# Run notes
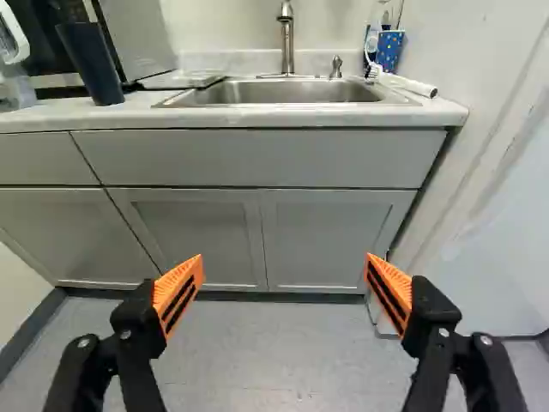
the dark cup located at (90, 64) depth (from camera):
44.4 cm
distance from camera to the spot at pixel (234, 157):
51.4 cm
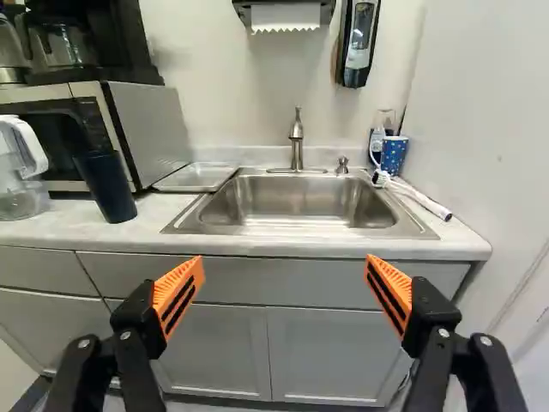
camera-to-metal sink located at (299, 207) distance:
87.6 cm
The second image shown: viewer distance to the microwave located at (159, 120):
68.7 cm
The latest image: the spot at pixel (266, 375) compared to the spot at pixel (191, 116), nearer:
The spot at pixel (266, 375)
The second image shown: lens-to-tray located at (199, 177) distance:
82.8 cm
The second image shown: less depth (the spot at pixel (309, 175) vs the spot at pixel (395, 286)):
The spot at pixel (395, 286)
